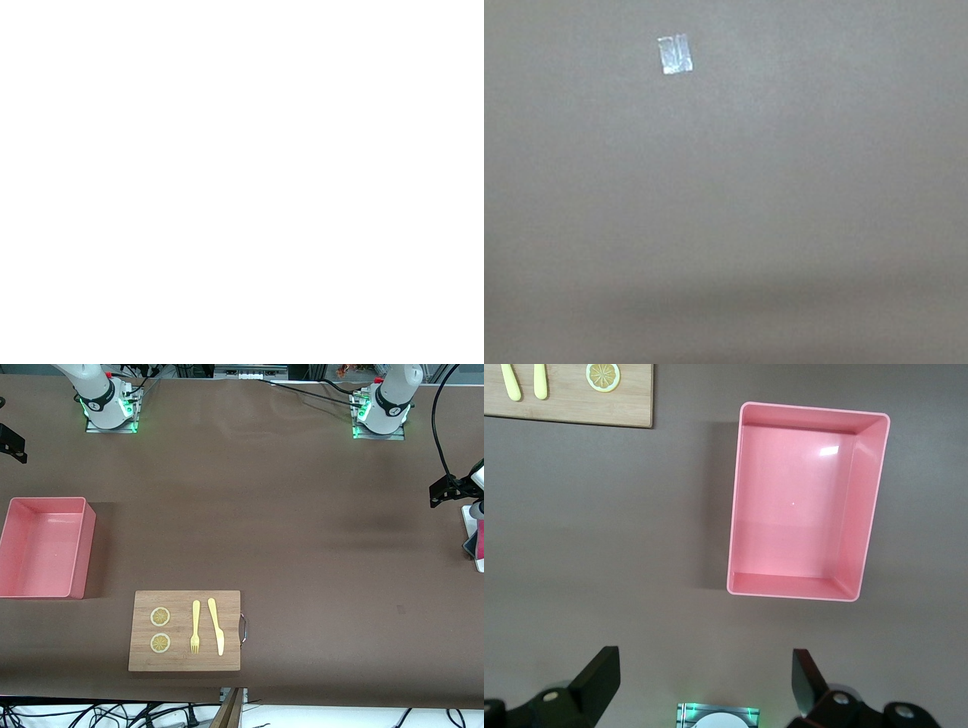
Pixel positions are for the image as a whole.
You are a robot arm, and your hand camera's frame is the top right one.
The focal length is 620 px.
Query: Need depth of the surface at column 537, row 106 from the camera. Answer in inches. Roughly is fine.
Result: 21 in
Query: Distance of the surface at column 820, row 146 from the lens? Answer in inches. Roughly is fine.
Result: 21 in
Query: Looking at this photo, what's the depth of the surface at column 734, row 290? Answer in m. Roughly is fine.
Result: 0.54 m
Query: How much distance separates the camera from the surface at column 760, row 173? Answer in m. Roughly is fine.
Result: 0.53 m
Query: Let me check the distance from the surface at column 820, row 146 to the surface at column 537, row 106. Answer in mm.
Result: 240 mm
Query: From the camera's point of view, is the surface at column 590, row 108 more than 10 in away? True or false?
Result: True
